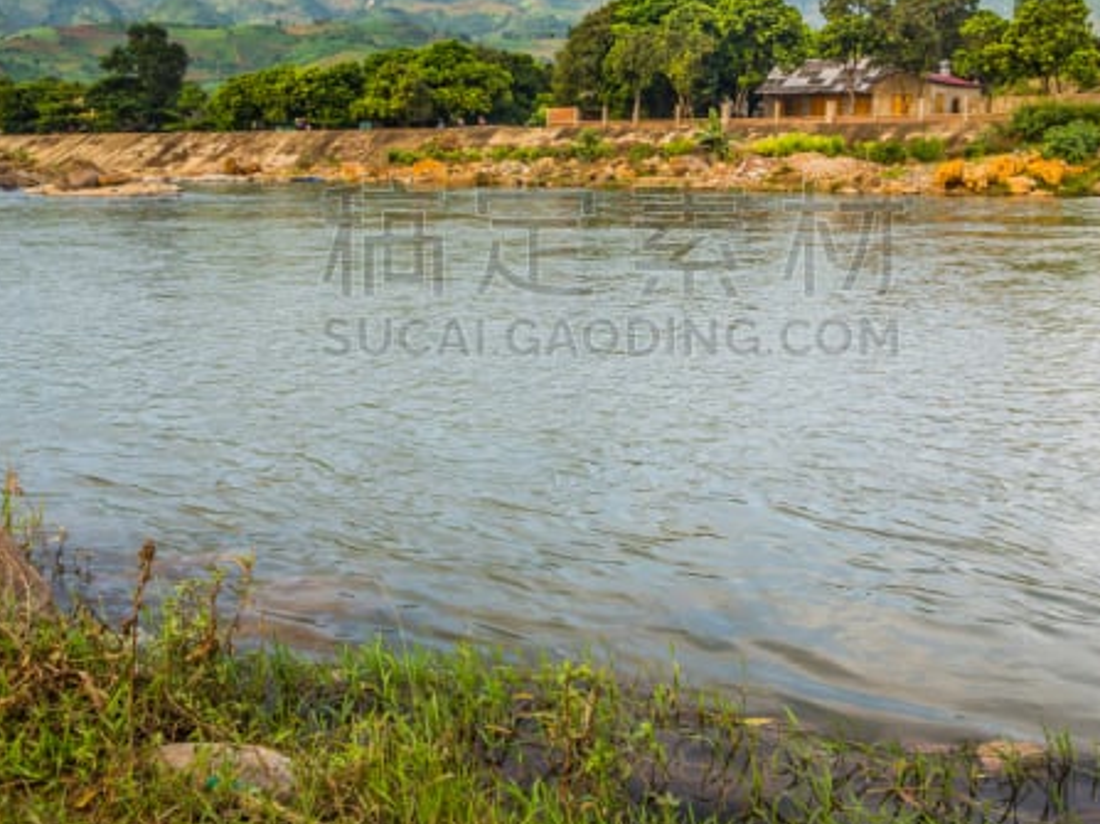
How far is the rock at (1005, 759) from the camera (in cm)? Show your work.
Edge pixels: (973, 755), (1046, 755)
Real size ≈ 35.3 cm
Size in pixels = 1046 - 973 = 73 px
Focal length ≈ 1200 px
Depth = focal length · real size / size in pixels = 1200 · 35.3 / 73 = 580.3 cm
